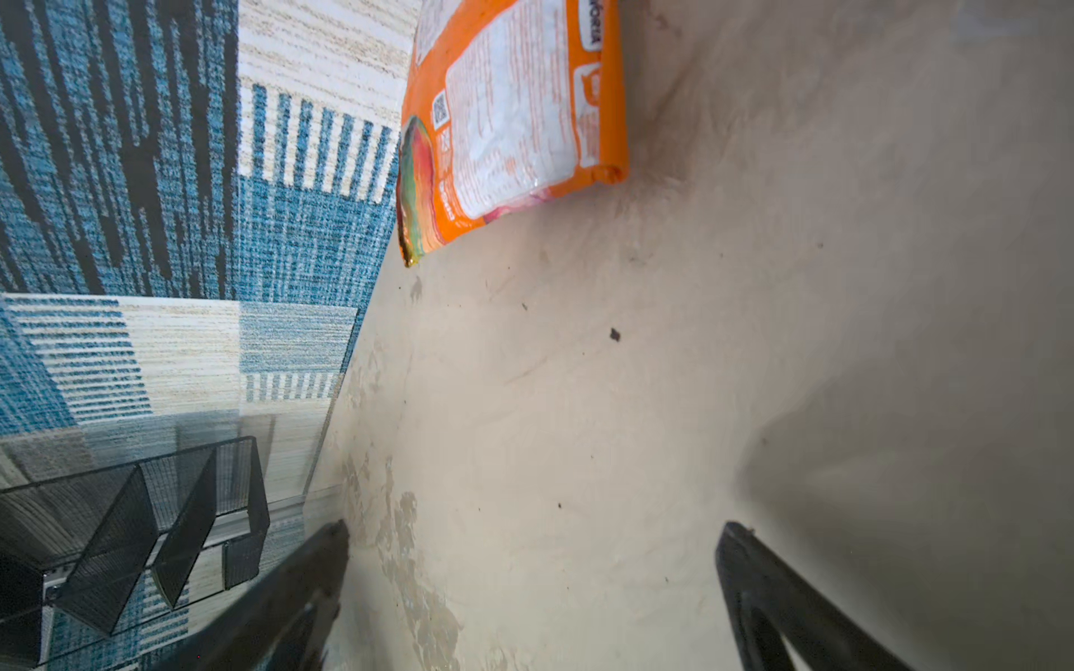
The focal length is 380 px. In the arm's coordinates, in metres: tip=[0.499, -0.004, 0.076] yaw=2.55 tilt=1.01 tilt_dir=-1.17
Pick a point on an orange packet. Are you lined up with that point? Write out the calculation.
Orange packet: at (516, 101)
Where the gripper would land if lowered straight down: (655, 492)
Offset right in the image ≈ -0.030 m
Offset up in the image ≈ 0.126 m
Image right, in the arm's axes = (cos(yaw), sin(yaw)) = (cos(2.55), sin(2.55)) = (-0.830, 0.558)
Image up, in the arm's axes = (-sin(yaw), cos(yaw)) = (-0.558, -0.830)
Move = offset right · image right + offset up · image up = -0.030 · (-0.830, 0.558) + 0.126 · (-0.558, -0.830) = (-0.045, -0.121) m
Goal = tip + move = (0.499, -0.004) + (-0.045, -0.121) = (0.454, -0.125) m
Length of the move = √((-0.045)² + (-0.121)²) = 0.129 m
Lined up (within 0.02 m)? 0.129 ≥ 0.02, so no
